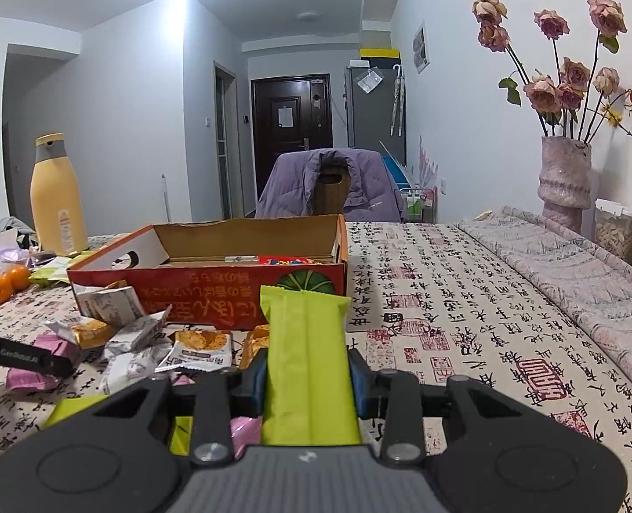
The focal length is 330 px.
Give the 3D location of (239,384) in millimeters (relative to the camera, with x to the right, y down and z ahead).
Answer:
(-24, 39, 94)

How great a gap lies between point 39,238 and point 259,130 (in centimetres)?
452.8

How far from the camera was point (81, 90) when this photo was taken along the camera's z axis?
246.2cm

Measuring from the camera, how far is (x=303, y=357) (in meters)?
0.115

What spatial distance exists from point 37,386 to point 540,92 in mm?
794

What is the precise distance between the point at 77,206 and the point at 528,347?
2.985 feet

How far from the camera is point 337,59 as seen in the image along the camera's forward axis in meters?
4.249

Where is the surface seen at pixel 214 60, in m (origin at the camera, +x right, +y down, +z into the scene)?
(-1.149, -2.292, 3.162)

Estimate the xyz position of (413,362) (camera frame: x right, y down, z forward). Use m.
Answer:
(0.083, 0.089, 0.260)

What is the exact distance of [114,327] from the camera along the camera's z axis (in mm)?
295

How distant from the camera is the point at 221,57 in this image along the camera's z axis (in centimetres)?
335.6

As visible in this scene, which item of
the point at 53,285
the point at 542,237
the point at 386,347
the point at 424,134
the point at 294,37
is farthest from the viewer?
the point at 294,37

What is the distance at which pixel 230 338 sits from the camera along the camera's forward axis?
0.297 metres

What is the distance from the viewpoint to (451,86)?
1.557 metres

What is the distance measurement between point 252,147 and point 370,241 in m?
4.575

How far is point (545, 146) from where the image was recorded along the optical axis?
0.561 metres

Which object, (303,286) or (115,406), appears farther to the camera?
(303,286)

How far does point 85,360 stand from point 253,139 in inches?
194.11

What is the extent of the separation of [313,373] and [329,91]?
5045mm

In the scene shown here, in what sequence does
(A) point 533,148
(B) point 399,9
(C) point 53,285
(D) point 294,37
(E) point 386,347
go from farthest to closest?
(D) point 294,37
(B) point 399,9
(A) point 533,148
(C) point 53,285
(E) point 386,347

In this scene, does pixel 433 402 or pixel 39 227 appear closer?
pixel 433 402

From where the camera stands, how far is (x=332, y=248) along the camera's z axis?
519 millimetres

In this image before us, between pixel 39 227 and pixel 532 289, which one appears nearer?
pixel 532 289
